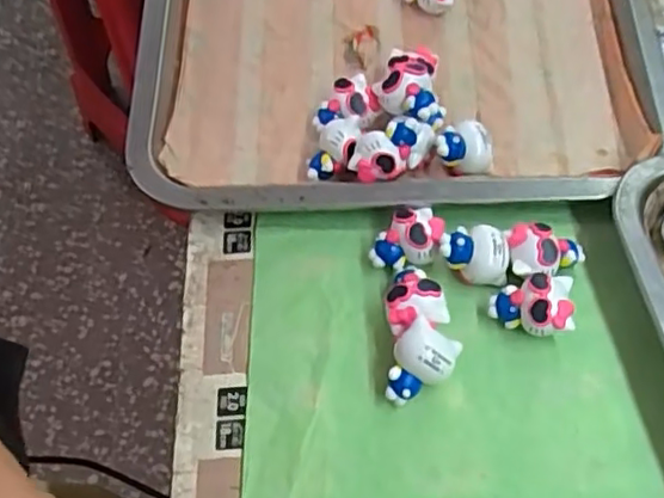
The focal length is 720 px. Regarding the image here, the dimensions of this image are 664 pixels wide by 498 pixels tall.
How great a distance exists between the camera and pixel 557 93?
383 mm

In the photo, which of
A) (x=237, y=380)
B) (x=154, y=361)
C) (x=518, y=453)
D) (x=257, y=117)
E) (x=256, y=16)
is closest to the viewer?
(x=518, y=453)

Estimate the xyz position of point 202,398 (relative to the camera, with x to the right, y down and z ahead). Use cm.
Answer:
(-5.4, 6.3, 29.9)

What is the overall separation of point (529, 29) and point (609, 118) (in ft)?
0.247

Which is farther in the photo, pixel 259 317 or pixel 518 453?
pixel 259 317

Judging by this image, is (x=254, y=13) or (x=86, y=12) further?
(x=86, y=12)

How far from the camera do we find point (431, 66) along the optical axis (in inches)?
14.75

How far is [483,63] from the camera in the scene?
1.309 ft

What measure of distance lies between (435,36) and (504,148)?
0.089 meters

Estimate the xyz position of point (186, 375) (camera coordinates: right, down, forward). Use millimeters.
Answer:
(-61, 55, 305)

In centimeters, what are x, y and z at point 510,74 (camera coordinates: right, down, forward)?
(9.5, -8.9, 38.9)

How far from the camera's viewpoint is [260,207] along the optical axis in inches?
13.28

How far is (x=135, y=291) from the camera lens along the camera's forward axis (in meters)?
1.270

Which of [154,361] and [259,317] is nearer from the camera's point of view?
[259,317]

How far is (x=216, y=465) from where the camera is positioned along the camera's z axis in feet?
0.924

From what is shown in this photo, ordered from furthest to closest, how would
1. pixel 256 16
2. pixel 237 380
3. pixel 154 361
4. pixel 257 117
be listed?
pixel 154 361 → pixel 256 16 → pixel 257 117 → pixel 237 380

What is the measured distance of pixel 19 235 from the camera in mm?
1369

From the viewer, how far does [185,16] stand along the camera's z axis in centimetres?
41.6

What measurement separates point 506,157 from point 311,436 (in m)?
0.174

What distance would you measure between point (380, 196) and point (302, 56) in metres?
0.116

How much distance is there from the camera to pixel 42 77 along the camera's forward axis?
1.647 meters

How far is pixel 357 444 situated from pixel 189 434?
0.226 feet

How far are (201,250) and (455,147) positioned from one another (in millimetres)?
128
